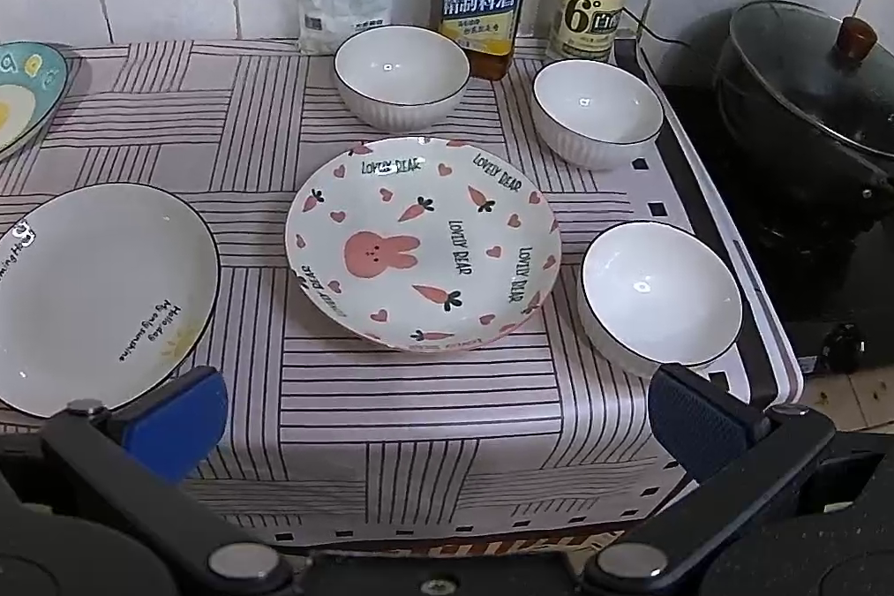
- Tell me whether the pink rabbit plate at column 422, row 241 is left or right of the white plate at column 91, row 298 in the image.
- right
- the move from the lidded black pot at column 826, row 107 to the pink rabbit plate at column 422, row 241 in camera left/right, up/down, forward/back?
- 360 millimetres left, 117 millimetres down and 2 millimetres forward
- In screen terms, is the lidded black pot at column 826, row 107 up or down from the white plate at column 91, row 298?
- up
